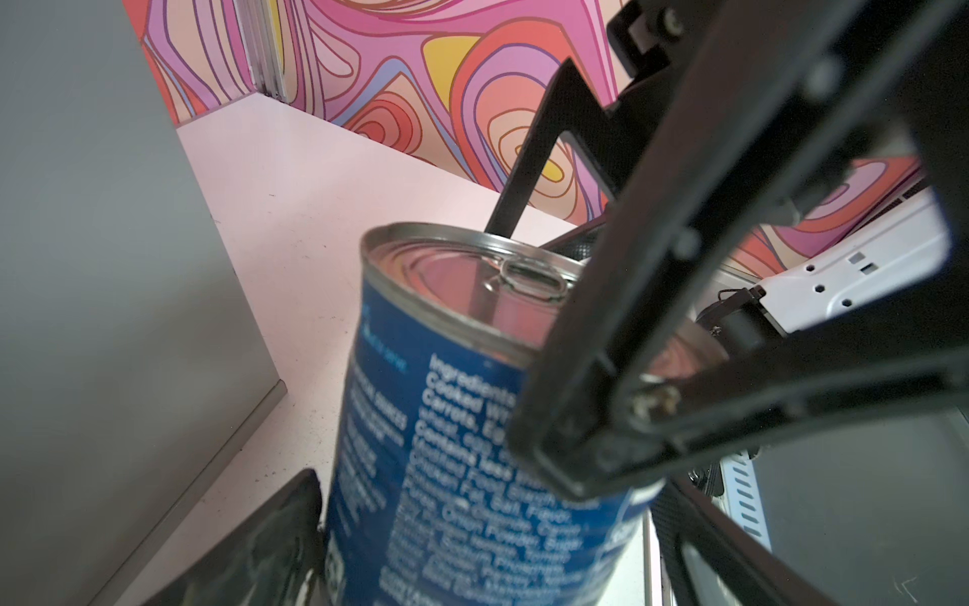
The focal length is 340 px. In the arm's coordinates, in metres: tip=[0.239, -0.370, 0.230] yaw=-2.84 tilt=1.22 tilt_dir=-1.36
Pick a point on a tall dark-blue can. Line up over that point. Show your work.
Tall dark-blue can: at (445, 446)
Where the gripper would land: (485, 493)
Error right in the picture ≈ -0.018 m
Error up in the picture ≈ -0.006 m, after correcting for the viewing angle (in raw pixels, the point is above the landing spot)
Picture right, in the arm's axes = (cos(yaw), sin(yaw)) = (cos(-2.84), sin(-2.84)) = (-0.955, -0.297)
Picture up, in the arm's axes = (-sin(yaw), cos(yaw)) = (0.297, -0.955)
Move = error right × picture right + error up × picture up = -0.018 × (-0.955, -0.297) + (-0.006) × (0.297, -0.955) = (0.015, 0.011) m
New position = tip + move = (0.239, -0.370) + (0.015, 0.011) = (0.254, -0.359) m
Length of the move = √(0.015² + 0.011²) = 0.019 m
Lined up before the move (within 0.02 m)? 0.019 < 0.02, so yes
